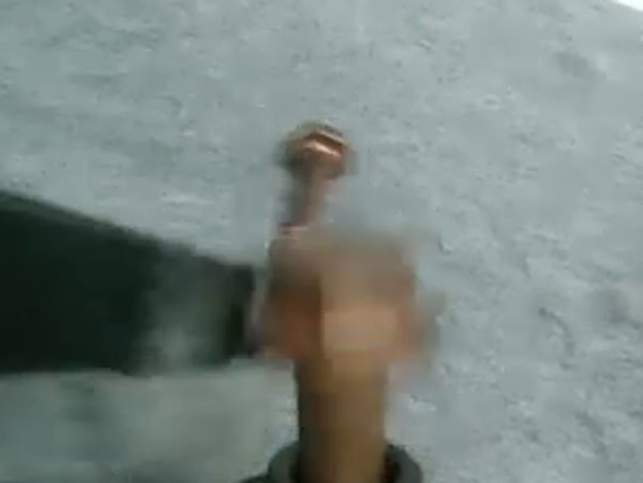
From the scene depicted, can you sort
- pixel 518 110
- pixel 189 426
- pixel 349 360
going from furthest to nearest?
1. pixel 518 110
2. pixel 189 426
3. pixel 349 360

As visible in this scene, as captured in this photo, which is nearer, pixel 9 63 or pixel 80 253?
pixel 80 253

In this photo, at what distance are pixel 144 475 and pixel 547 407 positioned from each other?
0.108 metres

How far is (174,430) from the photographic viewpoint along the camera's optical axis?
0.227 meters

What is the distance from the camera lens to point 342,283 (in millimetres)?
89

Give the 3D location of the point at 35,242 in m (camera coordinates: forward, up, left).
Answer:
(0.100, 0.000, 0.029)

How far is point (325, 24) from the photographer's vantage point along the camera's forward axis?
1.276 feet

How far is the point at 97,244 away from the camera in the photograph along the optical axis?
4.02 inches

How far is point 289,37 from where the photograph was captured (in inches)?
14.79

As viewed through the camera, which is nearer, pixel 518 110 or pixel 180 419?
pixel 180 419

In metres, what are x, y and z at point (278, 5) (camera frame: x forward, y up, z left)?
(0.393, 0.093, 0.016)

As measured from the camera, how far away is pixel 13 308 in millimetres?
98

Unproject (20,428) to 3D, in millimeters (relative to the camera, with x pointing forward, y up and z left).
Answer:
(221, -42, 68)

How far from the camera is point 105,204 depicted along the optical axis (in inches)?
11.09

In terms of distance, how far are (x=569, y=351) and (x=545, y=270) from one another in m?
0.035

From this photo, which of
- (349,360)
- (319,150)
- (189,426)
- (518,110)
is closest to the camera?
(349,360)

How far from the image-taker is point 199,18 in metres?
0.373

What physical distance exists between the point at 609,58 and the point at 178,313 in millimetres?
351

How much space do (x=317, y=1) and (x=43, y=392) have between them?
0.741ft

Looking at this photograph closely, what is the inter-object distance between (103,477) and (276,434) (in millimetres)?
41

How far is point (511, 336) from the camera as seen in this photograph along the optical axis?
27.3cm

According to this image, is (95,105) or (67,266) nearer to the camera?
(67,266)

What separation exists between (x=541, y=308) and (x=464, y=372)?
0.041 metres
